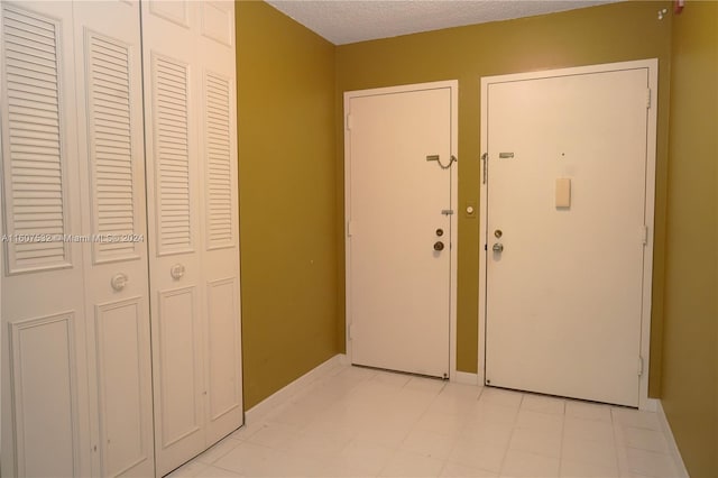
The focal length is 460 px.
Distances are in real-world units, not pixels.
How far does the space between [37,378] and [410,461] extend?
1653mm

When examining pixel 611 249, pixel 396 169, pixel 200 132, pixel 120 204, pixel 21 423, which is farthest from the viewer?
pixel 396 169

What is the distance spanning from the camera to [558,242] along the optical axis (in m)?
2.95

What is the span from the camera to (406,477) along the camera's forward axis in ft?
7.00

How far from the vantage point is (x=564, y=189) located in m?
2.88

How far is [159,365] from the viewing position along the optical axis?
2.08 metres

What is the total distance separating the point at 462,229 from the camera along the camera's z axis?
3203 mm

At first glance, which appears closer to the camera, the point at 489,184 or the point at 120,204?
the point at 120,204

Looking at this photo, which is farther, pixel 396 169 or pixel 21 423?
pixel 396 169

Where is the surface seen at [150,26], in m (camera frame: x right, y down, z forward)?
(-0.90, -0.92, 1.97)

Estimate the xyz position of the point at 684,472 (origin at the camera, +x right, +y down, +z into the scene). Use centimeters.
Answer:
(148, 106, 207)

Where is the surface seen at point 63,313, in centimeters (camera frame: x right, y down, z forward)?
(-109, 27, 167)

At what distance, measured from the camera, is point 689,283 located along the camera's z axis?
2.06 m

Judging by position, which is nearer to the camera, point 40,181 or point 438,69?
point 40,181

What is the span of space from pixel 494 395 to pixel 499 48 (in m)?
2.32

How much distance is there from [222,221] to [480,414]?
1.91m

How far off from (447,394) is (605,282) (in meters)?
1.25

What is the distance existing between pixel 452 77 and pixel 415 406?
2.22 m

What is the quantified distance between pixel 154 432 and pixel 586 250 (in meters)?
2.63

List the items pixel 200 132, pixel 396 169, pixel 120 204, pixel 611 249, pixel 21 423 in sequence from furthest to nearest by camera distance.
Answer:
pixel 396 169
pixel 611 249
pixel 200 132
pixel 120 204
pixel 21 423

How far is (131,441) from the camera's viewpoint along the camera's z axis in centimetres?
196

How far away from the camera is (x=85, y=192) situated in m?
1.74

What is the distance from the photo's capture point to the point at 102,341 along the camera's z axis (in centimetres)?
182
